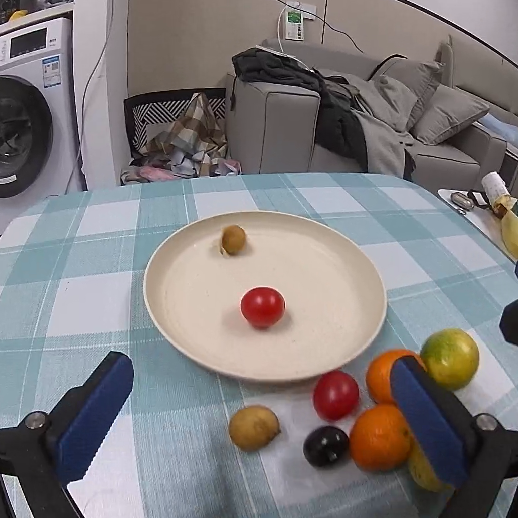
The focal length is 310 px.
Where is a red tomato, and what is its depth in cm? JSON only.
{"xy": [262, 305], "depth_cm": 21.4}
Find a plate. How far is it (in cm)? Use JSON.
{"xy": [332, 289], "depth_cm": 27.1}
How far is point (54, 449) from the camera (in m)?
0.05
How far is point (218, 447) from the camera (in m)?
0.16
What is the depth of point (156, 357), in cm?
20.6
